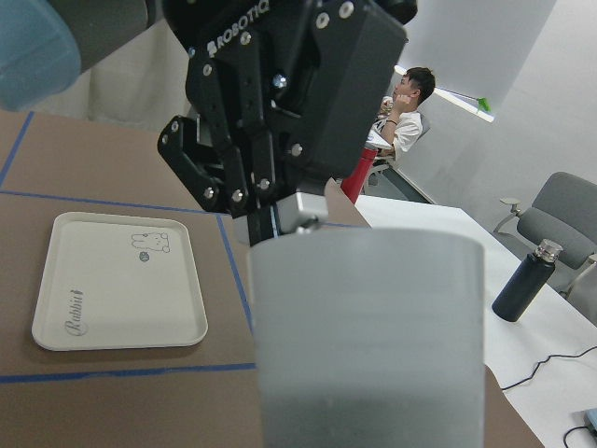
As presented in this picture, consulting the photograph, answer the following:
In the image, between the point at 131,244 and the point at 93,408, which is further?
the point at 131,244

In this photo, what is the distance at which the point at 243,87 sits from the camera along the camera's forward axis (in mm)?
179

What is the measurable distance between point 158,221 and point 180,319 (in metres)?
0.254

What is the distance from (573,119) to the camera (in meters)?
2.525

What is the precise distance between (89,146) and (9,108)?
809mm

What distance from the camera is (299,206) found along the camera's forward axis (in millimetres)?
163

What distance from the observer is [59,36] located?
249 millimetres

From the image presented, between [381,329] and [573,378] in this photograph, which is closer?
[381,329]

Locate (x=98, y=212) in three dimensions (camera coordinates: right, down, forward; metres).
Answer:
(-0.376, -0.019, 0.805)

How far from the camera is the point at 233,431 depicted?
0.515 meters

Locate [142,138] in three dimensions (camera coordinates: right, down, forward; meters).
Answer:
(-0.415, -0.222, 1.139)

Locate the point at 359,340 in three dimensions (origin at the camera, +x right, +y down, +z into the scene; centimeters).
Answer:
(1.6, 3.1, 11.3)

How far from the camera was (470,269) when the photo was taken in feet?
0.411

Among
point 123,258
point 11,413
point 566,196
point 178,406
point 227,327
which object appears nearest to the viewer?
point 11,413

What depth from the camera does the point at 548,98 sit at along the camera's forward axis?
2.672 meters

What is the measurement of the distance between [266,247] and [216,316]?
56.7 cm

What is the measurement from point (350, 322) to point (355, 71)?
91 millimetres

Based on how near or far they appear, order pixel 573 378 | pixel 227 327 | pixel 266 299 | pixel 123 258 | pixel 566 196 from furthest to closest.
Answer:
pixel 566 196 → pixel 573 378 → pixel 123 258 → pixel 227 327 → pixel 266 299

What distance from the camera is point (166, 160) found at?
0.220 meters

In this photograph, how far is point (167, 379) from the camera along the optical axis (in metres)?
0.548

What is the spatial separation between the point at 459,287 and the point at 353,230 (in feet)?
0.113

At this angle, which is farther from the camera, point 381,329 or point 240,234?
point 240,234

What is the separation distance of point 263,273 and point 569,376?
111.9 centimetres
